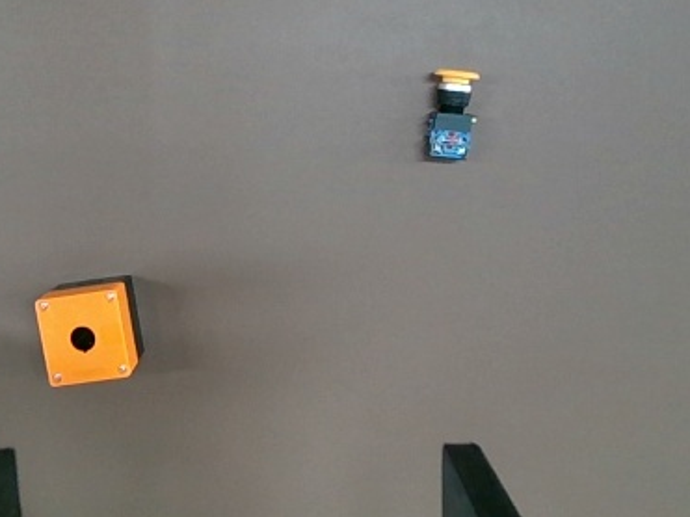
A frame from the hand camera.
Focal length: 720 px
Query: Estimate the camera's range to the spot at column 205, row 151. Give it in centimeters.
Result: about 64.2 cm
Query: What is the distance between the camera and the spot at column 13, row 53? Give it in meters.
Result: about 0.611 m
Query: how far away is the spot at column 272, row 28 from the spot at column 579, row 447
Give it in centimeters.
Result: about 48.6 cm
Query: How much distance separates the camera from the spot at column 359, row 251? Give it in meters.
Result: about 0.669 m
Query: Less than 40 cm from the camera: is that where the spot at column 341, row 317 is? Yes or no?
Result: no
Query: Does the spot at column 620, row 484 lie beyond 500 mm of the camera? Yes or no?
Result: yes
